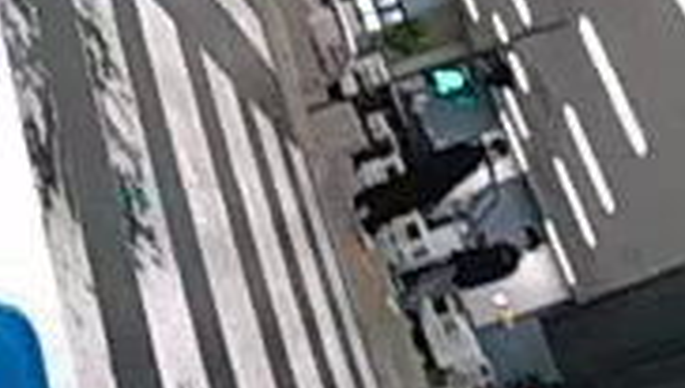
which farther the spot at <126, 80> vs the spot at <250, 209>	The spot at <250, 209>
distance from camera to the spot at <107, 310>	2.48 metres
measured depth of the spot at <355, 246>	7.58 metres
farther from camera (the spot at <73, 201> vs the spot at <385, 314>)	The spot at <385, 314>
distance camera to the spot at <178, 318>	3.01 metres
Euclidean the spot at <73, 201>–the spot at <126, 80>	0.96 metres
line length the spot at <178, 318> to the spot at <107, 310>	0.56 metres
